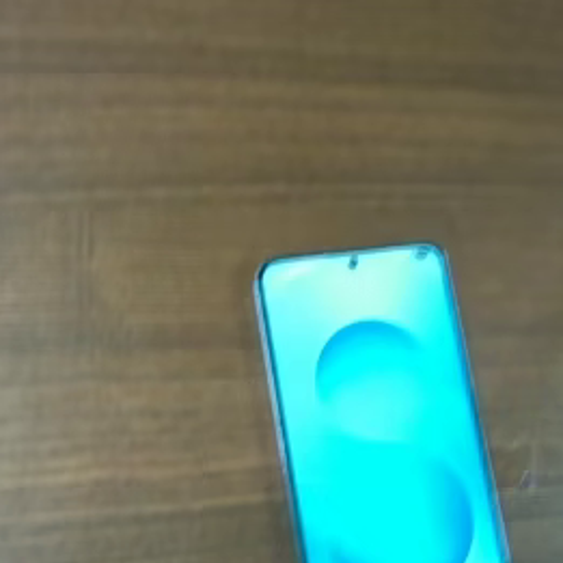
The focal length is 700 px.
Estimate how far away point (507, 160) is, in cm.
28.4
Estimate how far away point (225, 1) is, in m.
0.268
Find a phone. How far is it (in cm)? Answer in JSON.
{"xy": [380, 443], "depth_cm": 23.7}
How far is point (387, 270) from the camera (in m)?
0.250
